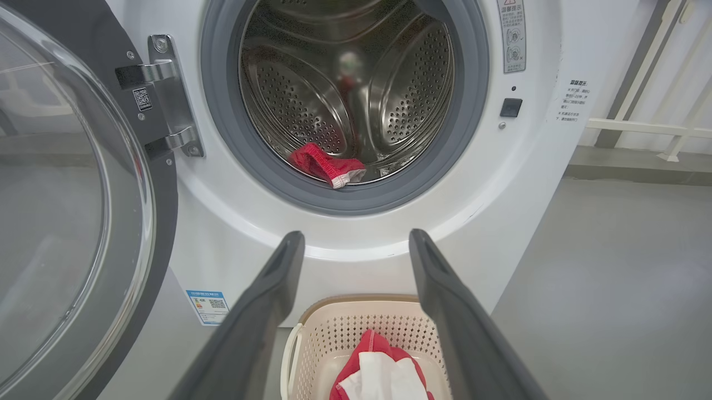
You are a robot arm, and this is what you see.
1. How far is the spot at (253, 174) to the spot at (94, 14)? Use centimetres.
20.3
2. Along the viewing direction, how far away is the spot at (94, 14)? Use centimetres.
18.6
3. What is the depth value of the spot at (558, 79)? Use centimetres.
28.1
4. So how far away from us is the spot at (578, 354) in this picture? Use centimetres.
49.4
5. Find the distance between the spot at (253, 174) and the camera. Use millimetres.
353
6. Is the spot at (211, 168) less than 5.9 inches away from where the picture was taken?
No
